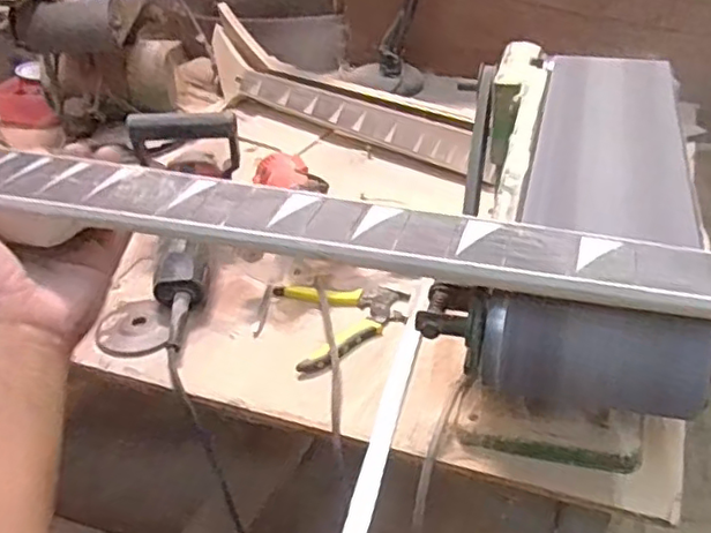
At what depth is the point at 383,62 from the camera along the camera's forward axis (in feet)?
4.160

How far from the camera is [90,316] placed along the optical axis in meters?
0.424

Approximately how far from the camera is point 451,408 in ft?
2.063

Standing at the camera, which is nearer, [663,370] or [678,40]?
[663,370]

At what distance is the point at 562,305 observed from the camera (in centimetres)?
34.5

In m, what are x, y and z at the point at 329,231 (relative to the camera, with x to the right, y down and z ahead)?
(-0.014, -0.019, 0.373)

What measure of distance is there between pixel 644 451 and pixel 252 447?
29.87 inches

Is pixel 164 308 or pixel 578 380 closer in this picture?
pixel 578 380

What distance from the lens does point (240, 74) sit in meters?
1.236

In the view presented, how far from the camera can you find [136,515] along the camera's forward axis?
1509 millimetres

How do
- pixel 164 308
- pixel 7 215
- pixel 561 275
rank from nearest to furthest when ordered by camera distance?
pixel 561 275, pixel 7 215, pixel 164 308

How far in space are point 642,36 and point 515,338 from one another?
3.232ft

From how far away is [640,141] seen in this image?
485 mm

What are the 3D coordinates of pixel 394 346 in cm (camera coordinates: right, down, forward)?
(4.0, 8.3, 72.5)

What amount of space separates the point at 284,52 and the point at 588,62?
849 millimetres

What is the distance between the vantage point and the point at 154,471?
5.031 ft

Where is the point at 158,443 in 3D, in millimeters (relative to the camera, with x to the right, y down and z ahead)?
(-423, 382, 1543)

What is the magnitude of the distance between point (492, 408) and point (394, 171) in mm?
517

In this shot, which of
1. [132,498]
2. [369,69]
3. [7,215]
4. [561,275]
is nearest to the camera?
[561,275]

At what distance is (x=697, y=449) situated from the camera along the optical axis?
1451mm

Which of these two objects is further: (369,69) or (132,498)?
(132,498)

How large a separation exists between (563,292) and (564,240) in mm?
34

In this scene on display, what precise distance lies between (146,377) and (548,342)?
0.480 metres
